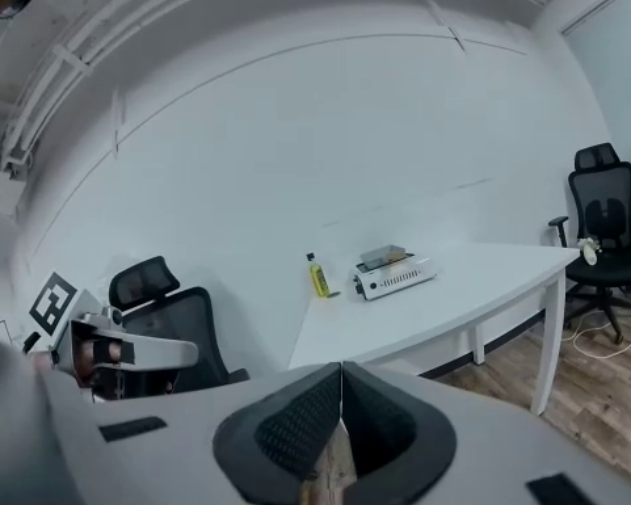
* **estimated depth of the spot at x=403, y=308:** 48.7 cm
* **estimated depth of the spot at x=386, y=226:** 93.6 cm
* **estimated depth of the spot at x=423, y=290:** 55.3 cm
